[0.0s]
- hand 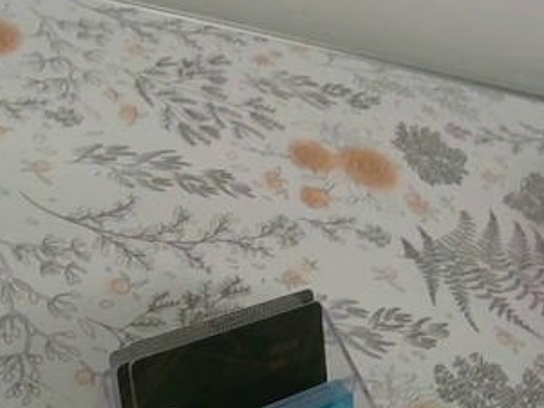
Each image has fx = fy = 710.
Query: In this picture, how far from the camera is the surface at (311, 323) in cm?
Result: 28.8 centimetres.
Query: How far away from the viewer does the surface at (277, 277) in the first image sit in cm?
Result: 39.3 centimetres.
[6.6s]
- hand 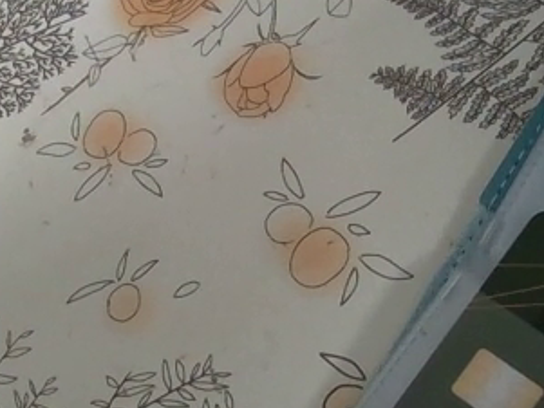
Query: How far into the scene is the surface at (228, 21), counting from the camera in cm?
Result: 17.0 centimetres.
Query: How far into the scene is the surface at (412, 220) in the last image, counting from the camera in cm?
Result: 14.1 centimetres.
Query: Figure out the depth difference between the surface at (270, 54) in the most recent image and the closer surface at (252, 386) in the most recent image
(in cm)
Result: 2.6 centimetres.
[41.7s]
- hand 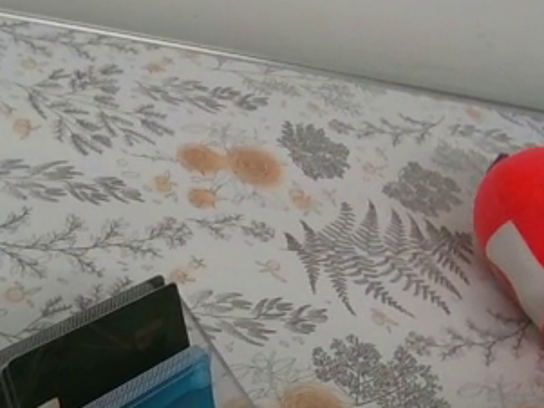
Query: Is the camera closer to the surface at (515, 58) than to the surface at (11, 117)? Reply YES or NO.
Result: NO.
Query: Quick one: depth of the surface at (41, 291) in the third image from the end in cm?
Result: 33.4 centimetres.
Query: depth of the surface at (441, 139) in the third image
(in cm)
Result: 62.5 centimetres.
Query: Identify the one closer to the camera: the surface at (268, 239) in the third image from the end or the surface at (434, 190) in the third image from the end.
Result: The surface at (268, 239) in the third image from the end.
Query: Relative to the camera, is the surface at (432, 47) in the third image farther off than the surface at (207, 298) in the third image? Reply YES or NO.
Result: YES.
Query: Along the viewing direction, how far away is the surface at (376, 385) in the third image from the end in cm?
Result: 36.5 centimetres.
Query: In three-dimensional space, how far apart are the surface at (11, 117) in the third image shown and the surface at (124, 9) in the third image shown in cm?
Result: 19.8 centimetres.
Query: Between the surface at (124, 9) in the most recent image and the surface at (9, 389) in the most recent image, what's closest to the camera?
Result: The surface at (9, 389) in the most recent image.
